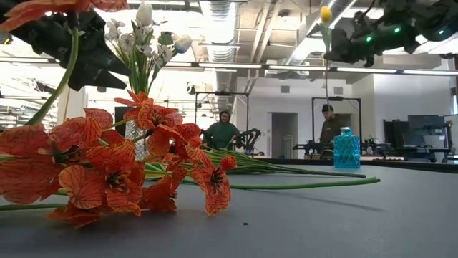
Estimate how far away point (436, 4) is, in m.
0.449
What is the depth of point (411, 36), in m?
0.493
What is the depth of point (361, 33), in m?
0.568
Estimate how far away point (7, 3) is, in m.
0.348
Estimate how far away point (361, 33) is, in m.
0.568
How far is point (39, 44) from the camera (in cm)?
37.1
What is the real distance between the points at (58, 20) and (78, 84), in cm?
11.2
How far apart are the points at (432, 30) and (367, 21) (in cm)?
15.8
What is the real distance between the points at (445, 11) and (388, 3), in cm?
11.5
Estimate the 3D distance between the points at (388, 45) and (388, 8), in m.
0.082
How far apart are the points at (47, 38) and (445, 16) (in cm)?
69.7
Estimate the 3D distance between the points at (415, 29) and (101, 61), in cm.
60.5
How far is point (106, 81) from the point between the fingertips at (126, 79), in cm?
4.1
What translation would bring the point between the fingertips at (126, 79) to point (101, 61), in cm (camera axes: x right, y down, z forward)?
-1.6, -1.8, -5.4
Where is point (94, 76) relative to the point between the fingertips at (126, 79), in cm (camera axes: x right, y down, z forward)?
-6.0, -0.7, 0.2
